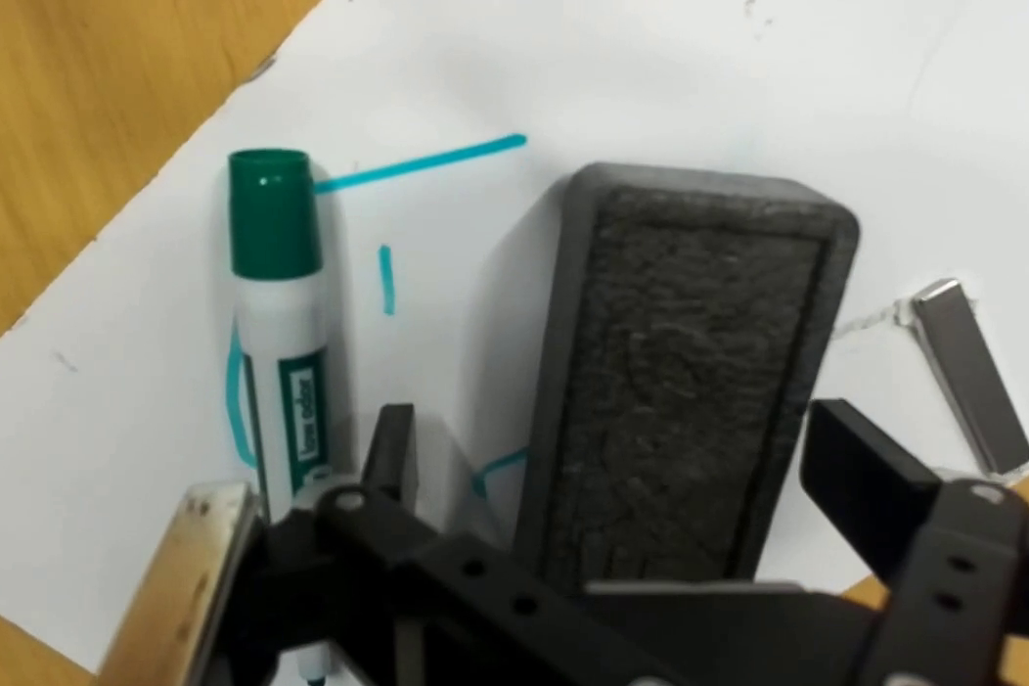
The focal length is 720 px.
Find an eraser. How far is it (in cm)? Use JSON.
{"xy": [682, 381], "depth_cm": 13.7}
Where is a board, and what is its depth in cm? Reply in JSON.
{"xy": [104, 410], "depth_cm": 17.3}
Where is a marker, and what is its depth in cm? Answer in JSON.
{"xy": [279, 302], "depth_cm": 14.2}
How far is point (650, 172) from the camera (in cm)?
14.4
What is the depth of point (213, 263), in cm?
16.1
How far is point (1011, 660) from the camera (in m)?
0.21
